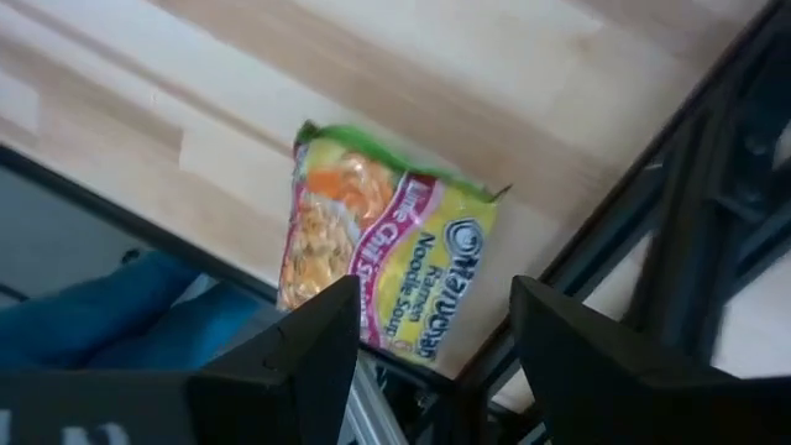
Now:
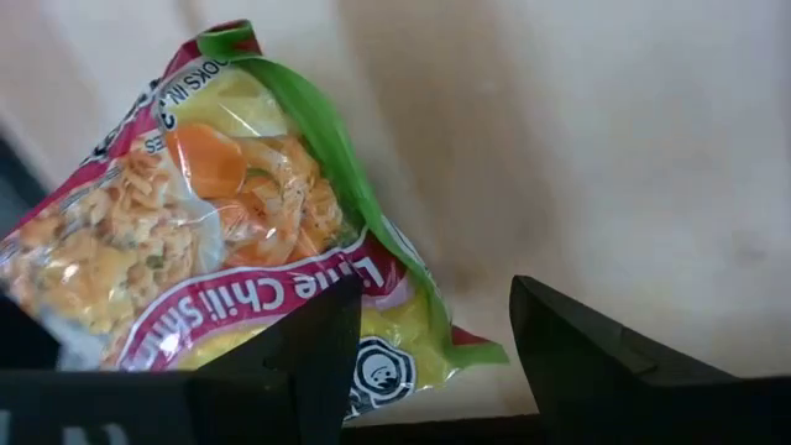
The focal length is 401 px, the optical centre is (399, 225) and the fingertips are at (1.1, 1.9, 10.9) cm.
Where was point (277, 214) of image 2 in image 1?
[366, 189]
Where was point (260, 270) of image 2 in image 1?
[377, 223]
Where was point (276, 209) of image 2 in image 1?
[363, 187]
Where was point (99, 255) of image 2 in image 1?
[314, 264]
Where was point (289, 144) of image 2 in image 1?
[352, 155]
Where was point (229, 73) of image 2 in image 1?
[313, 143]
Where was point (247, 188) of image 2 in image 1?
[347, 183]
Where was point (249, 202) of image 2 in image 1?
[352, 189]
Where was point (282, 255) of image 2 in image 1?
[380, 208]
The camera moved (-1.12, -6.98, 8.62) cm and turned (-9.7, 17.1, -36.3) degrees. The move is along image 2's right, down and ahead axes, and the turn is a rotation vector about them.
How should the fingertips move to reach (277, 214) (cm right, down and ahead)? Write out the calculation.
Match in image 1: (366, 189)
Lens distortion: small
Corrected for the turn = (366, 189) rotated by (9.7, -17.1, 36.3) degrees = (297, 65)
Disparity in y = 65 - 214 = -149 px
Pixels from centre = 65 - 225 = -160 px
Depth = (focal length × move down - pixels from centre × move ahead) / disparity = (401 × (-6.98) - (-160) × 8.62) / (-149) = (-2798.98 - (-1379.2)) / (-149) = -1419.78 / (-149) = 9.5 cm
Right of the camera = (x - centre x) × depth / focal length = (277 - 399) × 9.5 / 401 = -2.9 cm
Down from the camera = (y - centre y) × depth / focal length = (214 - 225) × 9.5 / 401 = -0.3 cm
Offset = (right, down, depth) - fingertips = (-2.9, -0.3, 9.5) - (1.1, 1.9, 10.9) = (-4.0, -2.2, -1.4) cm
Would the fingertips close on that exact spot? no
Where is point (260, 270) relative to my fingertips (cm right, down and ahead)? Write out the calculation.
Match in image 1: (377, 223)
Lens distortion: small
Corrected for the turn = (377, 223) rotated by (9.7, -17.1, 36.3) degrees = (286, 104)
Disparity in y = 104 - 270 = -166 px
Pixels from centre = 104 - 225 = -121 px
Depth = (focal length × move down - pixels from centre × move ahead) / disparity = (401 × (-6.98) - (-121) × 8.62) / (-166) = (-2798.98 - (-1043.02)) / (-166) = -1755.96 / (-166) = 10.6 cm
Right of the camera = (x - centre x) × depth / focal length = (260 - 399) × 10.6 / 401 = -3.7 cm
Down from the camera = (y - centre y) × depth / focal length = (270 - 225) × 10.6 / 401 = 1.2 cm
Offset = (right, down, depth) - fingertips = (-3.7, 1.2, 10.6) - (1.1, 1.9, 10.9) = (-4.8, -0.7, -0.3) cm
Would the fingertips close on that exact spot? maybe
